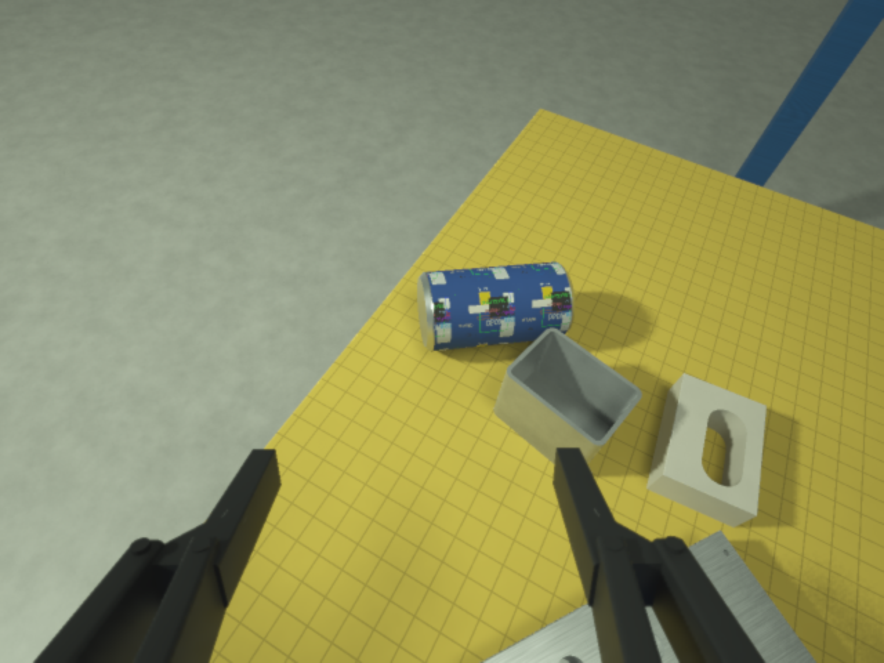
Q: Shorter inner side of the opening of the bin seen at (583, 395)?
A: about 5 cm
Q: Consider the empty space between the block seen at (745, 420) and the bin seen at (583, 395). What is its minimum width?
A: about 3 cm
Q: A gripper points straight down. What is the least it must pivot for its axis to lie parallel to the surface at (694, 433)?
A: about 90°
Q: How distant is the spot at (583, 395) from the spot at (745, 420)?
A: about 12 cm
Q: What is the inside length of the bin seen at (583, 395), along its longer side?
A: about 8 cm
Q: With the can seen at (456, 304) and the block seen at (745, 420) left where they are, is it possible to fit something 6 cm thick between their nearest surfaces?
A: yes
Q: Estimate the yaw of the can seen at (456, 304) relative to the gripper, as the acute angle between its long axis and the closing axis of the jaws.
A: about 9°
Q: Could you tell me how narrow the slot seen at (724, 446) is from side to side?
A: about 3 cm
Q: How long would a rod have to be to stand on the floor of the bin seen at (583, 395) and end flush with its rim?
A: about 6 cm
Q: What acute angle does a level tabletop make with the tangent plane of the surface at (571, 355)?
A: about 90°
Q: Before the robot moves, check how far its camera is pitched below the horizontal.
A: about 54°
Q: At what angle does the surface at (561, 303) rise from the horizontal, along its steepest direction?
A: about 42°
